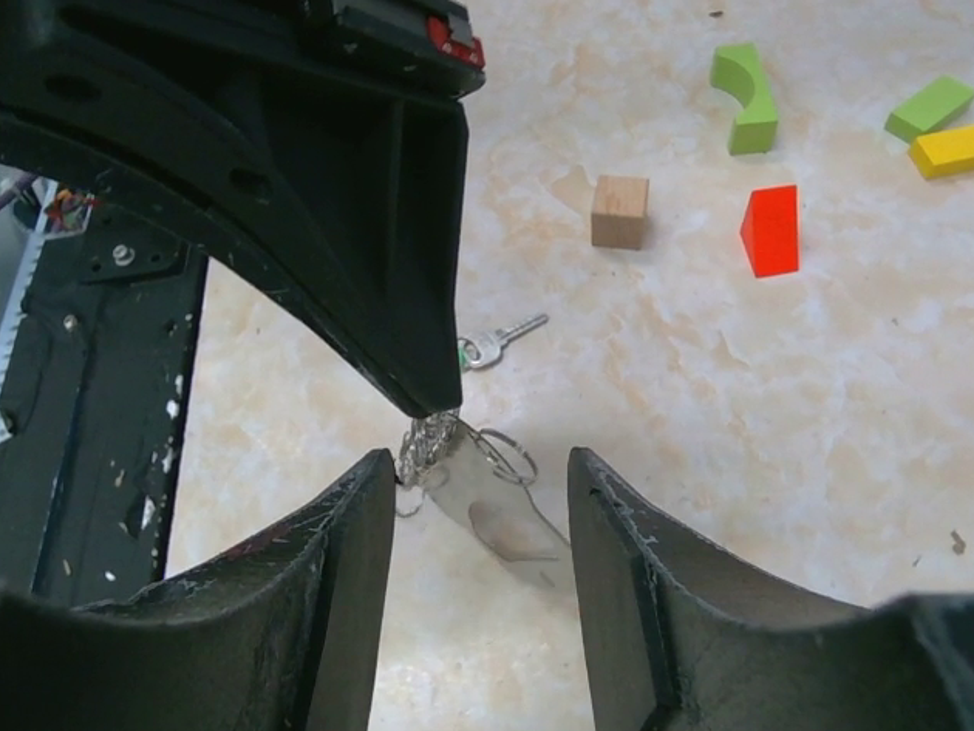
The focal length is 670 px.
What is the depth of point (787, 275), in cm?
38.1
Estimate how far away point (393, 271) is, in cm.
16.7
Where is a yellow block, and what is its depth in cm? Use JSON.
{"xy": [956, 150], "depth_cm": 39.4}
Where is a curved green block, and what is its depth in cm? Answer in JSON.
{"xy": [738, 78], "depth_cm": 43.8}
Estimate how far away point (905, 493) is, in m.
0.315
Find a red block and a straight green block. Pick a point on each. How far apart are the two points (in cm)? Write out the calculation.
Red block: at (770, 231), depth ≈ 37.3 cm
Straight green block: at (939, 104), depth ≈ 41.1 cm
Difference in the image plane ≈ 15.0 cm
Depth difference = 41.1 - 37.3 = 3.8 cm
Total distance = √(difference in the image plane² + depth difference²) = √(15.0² + 3.8²) = 15.5 cm
